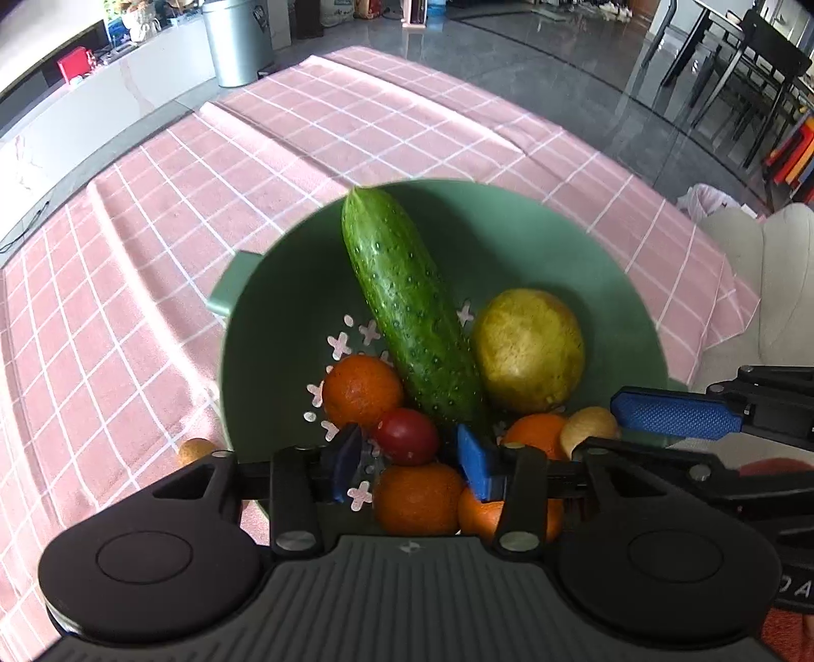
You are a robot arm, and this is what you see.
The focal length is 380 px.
Q1. Quick check: width of the small red fruit in cm? Answer in JSON.
A1. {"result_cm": 2.9}

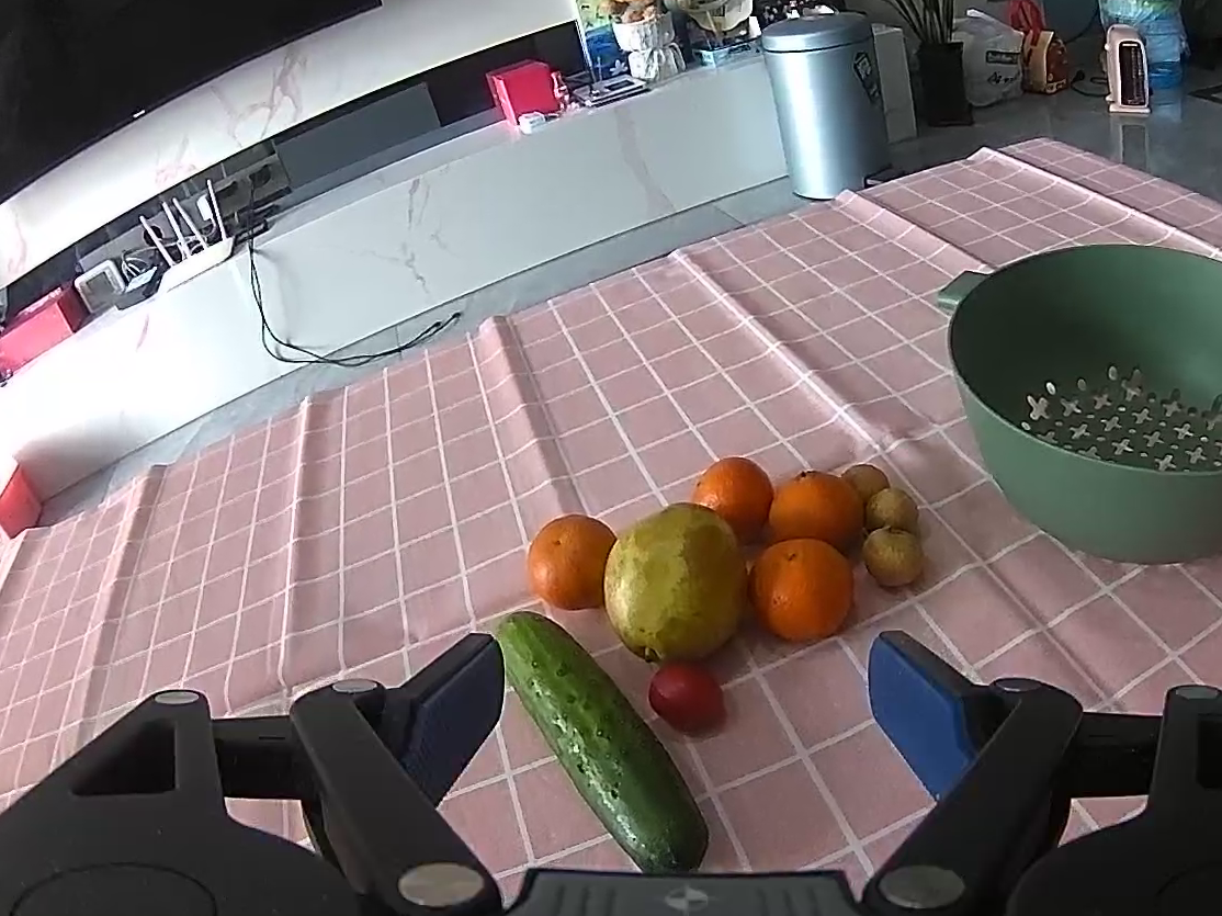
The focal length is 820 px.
Q2. Quick check: width of the large yellow-green pear-like fruit in cm? Answer in JSON.
A2. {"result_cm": 6.2}

